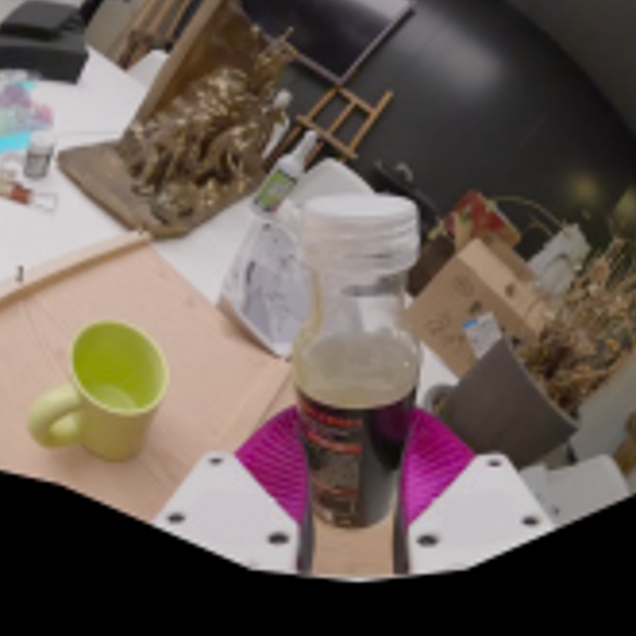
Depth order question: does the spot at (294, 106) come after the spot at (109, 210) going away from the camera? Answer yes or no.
yes

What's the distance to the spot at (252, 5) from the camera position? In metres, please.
It's roughly 1.67 m from the lens.

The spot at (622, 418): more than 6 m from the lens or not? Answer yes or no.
no

